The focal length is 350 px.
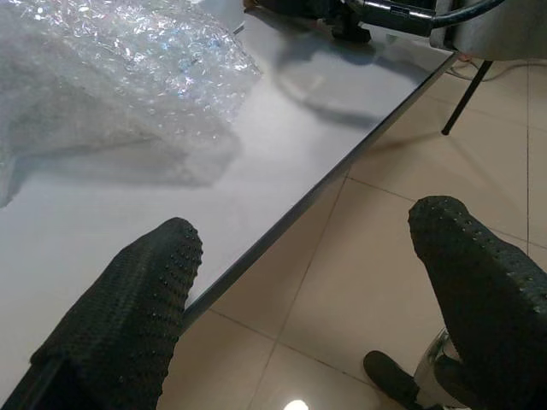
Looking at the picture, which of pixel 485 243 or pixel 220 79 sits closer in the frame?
pixel 485 243

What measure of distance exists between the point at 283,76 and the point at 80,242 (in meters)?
0.152

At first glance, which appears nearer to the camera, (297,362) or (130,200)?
(130,200)

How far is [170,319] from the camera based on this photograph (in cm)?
7.6

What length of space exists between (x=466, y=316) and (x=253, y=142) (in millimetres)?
136

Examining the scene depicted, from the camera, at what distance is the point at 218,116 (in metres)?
0.152

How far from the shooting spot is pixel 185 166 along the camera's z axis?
0.170m

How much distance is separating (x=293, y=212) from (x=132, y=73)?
89 millimetres

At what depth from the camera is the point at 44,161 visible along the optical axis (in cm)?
16.2

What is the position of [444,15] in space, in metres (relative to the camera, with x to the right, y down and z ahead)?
(0.097, -0.112, 0.200)

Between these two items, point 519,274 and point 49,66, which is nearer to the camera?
point 519,274

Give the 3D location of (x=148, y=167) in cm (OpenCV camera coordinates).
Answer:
(-6.3, -2.0, 16.8)

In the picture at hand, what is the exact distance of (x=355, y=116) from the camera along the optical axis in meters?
0.204

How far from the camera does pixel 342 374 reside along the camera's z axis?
791 millimetres

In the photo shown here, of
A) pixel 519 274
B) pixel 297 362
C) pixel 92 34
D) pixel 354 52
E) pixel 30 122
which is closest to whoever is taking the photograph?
pixel 519 274

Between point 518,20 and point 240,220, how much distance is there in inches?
8.02

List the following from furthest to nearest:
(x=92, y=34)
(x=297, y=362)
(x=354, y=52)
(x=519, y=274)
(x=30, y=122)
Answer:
(x=297, y=362)
(x=354, y=52)
(x=30, y=122)
(x=92, y=34)
(x=519, y=274)

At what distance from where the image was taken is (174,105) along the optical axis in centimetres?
13.7

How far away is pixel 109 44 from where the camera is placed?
11.9 cm

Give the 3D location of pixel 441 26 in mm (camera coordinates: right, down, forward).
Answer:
(98, -109, 206)

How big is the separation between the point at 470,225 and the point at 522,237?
44.34 inches

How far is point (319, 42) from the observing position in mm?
247

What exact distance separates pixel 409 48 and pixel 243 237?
199mm
